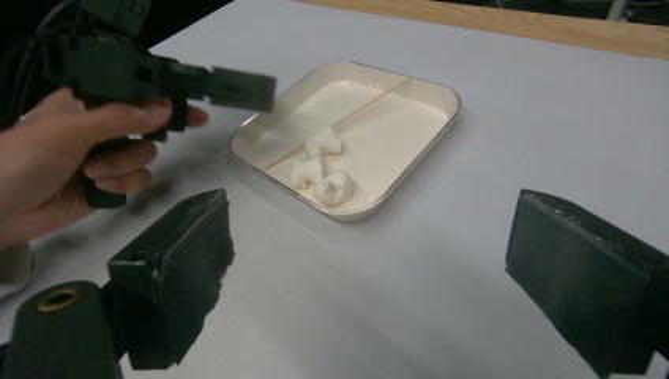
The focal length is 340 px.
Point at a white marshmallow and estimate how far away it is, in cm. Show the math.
Position in the image: (333, 188)
Edge pixels: (318, 199), (350, 179)
Span in the image = sqrt((350 - 318)^2 + (199 - 179)^2) = 38 px
Actual span: about 2.6 cm
Depth = focal length * actual span / span in the image = 340 * 2.6 / 38 = 23.3 cm
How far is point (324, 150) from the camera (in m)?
0.272
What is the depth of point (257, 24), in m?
0.490
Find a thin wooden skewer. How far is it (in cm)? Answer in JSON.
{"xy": [392, 90], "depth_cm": 31.1}
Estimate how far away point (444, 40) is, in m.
0.361
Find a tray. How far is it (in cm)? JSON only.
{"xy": [392, 111], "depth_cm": 29.5}
